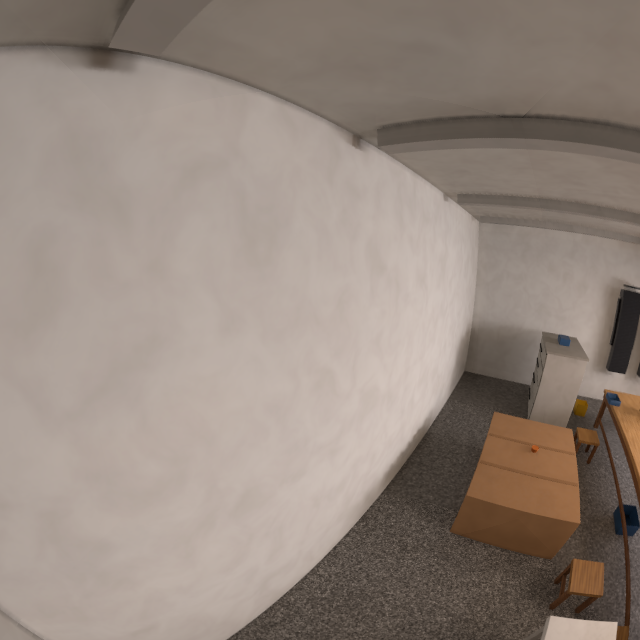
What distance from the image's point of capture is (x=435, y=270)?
356.6 centimetres

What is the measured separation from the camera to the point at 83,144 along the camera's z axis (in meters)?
0.62

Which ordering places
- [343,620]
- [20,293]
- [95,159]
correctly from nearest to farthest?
1. [20,293]
2. [95,159]
3. [343,620]

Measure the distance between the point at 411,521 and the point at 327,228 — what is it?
3.51m

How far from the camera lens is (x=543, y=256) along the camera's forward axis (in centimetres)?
549.3

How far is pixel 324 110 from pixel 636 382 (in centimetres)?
884.8

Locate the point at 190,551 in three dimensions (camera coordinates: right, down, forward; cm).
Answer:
(-72.5, 129.6, 117.2)

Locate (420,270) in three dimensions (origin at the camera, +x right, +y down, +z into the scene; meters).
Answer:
(1.111, -0.547, 3.090)

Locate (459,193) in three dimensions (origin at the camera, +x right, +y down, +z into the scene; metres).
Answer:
(1.893, -1.717, 3.426)

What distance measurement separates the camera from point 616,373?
4555 millimetres

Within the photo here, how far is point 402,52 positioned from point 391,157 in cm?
152.8

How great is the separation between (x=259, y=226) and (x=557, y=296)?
286.72 inches

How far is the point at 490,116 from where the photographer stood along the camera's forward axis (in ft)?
3.82

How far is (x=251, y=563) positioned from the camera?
1591 millimetres

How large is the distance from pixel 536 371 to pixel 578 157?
540.5 centimetres

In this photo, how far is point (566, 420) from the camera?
4.06 meters

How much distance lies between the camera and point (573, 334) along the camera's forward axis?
5287 mm

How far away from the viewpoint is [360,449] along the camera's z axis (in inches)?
102.88

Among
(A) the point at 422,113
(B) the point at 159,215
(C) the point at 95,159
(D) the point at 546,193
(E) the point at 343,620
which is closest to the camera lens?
(C) the point at 95,159

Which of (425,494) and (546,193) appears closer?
(546,193)

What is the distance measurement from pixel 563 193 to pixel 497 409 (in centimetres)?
466.1

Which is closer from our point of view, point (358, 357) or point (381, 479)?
point (358, 357)

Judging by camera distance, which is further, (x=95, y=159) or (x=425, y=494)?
(x=425, y=494)
